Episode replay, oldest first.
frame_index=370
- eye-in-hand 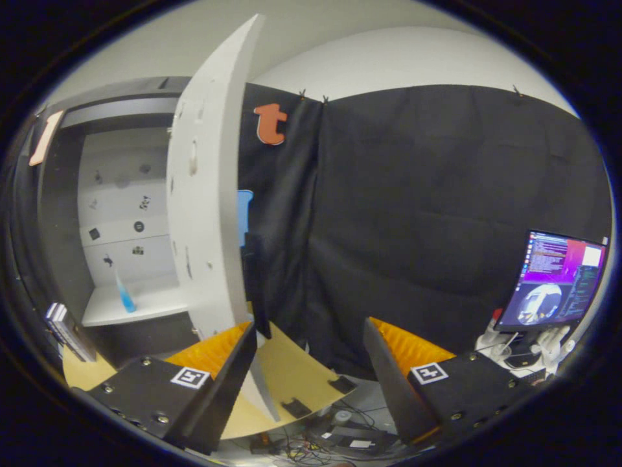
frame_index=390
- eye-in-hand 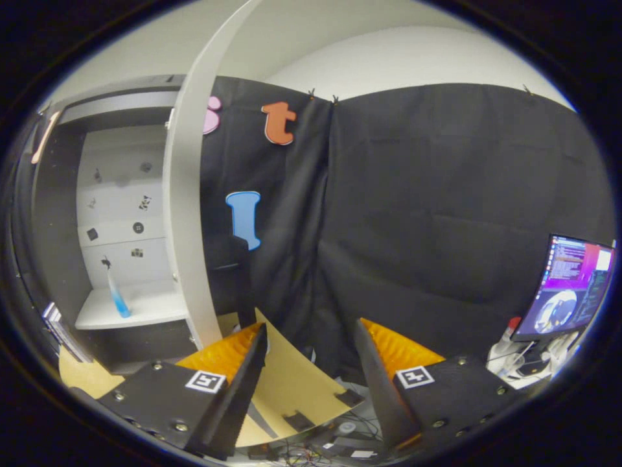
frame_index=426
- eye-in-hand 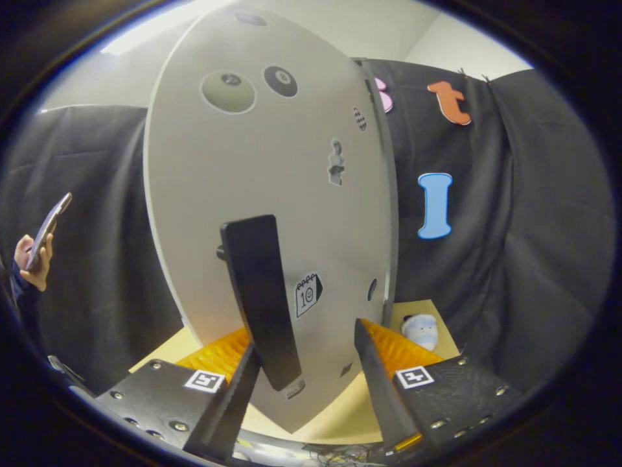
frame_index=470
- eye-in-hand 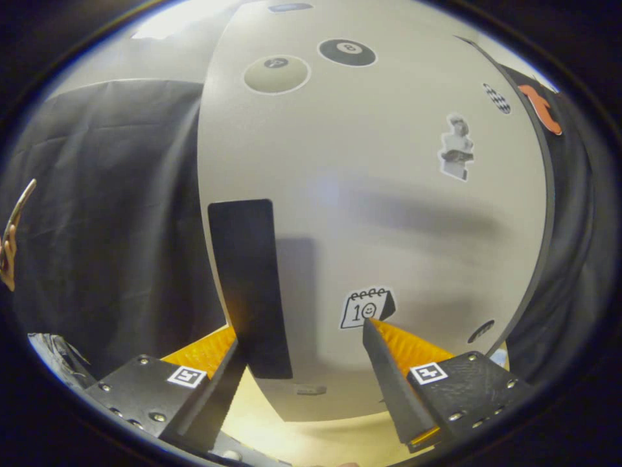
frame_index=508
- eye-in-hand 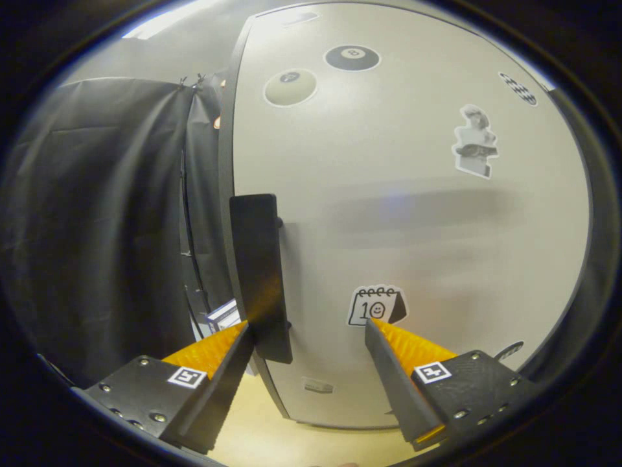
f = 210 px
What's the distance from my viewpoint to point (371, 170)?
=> 118 mm
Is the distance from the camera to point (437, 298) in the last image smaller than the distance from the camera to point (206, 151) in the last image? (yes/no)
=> Yes
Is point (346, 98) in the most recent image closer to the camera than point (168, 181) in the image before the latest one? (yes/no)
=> Yes
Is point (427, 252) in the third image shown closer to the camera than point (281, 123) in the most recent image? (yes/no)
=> No
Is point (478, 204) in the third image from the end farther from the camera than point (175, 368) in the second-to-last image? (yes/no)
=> Yes
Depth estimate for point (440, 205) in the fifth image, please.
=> 110 mm
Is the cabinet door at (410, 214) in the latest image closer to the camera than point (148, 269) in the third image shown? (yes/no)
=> Yes
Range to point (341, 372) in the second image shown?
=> 1320 mm
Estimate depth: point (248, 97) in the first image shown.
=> 921 mm
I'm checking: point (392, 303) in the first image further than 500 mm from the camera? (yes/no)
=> Yes
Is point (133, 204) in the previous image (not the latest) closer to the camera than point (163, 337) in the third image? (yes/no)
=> Yes
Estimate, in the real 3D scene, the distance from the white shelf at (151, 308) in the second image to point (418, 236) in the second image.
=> 984 mm
